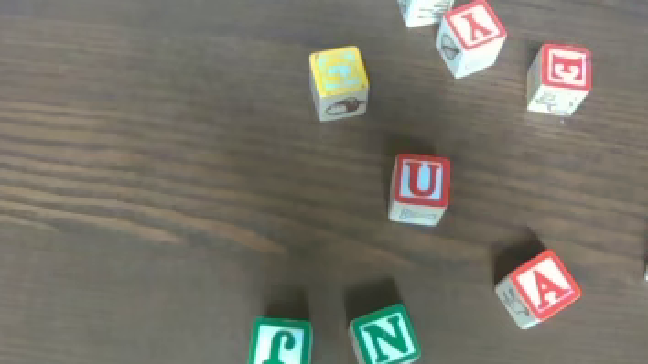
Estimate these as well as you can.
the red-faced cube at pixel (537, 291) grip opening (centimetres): 3.9
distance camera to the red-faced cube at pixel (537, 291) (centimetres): 31.6
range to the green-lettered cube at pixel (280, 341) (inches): 11.9
